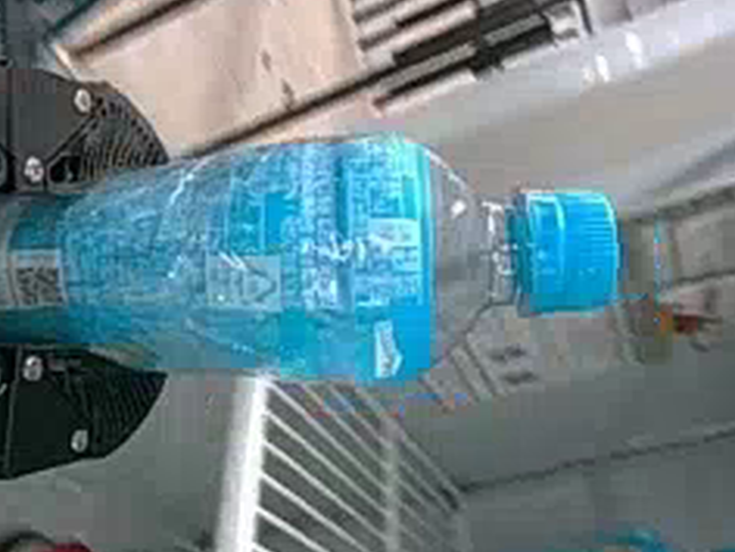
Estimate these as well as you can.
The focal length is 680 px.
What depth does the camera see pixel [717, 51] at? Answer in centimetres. 28.7
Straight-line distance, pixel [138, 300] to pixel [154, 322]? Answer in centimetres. 0.5
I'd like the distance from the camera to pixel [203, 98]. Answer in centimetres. 157.0
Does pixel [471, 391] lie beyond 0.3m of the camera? yes
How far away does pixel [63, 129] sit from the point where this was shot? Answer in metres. 0.143
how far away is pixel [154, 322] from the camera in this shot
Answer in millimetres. 133
